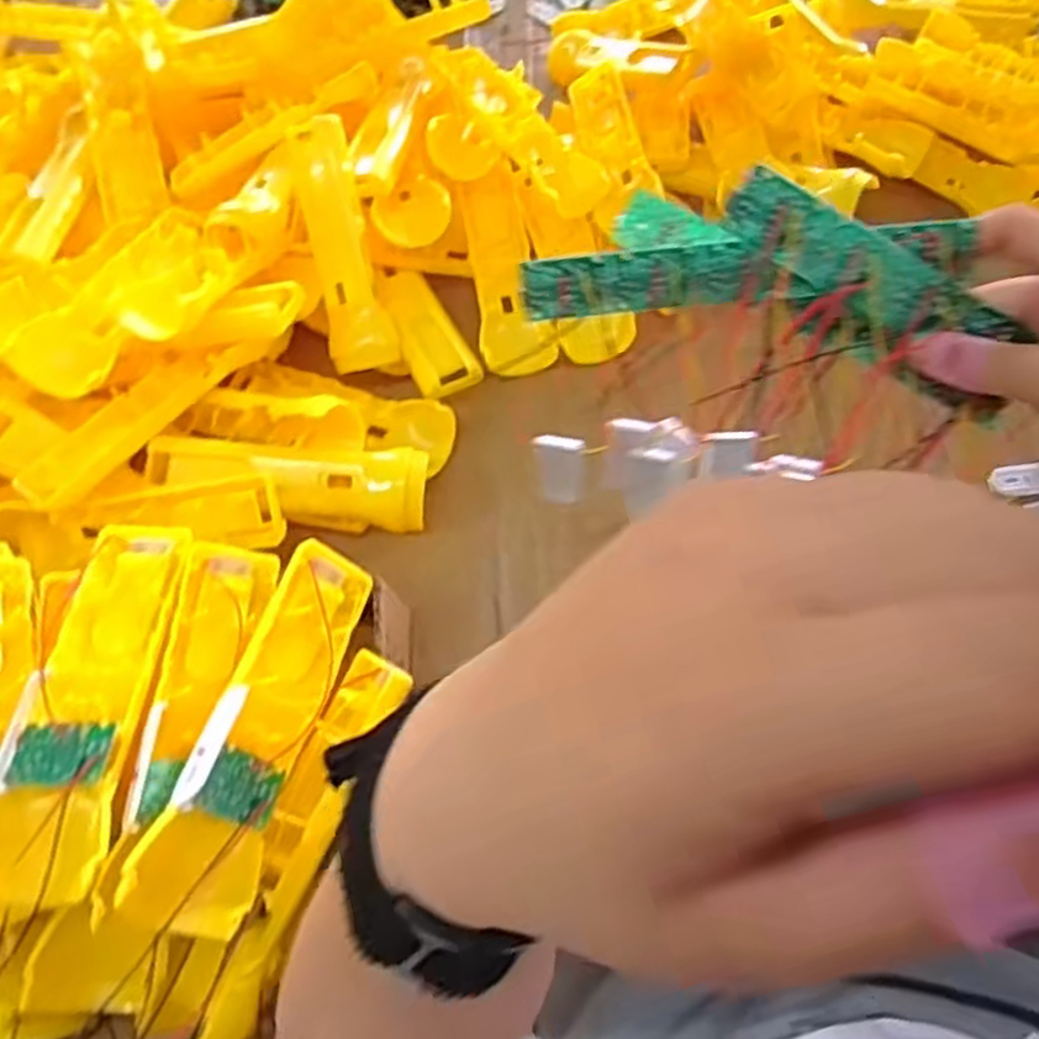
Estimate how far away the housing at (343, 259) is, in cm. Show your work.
Opposite edges: (309, 121), (371, 370)
Actual span ≈ 17.0 cm
Span in pixels = √((371 − 309)² + (370 − 121)²) = 257 px
Focal length ≈ 840 px
Distance = focal length × actual span ÷ span in pixels = 840 × 17.0 ÷ 257 = 55.6 cm
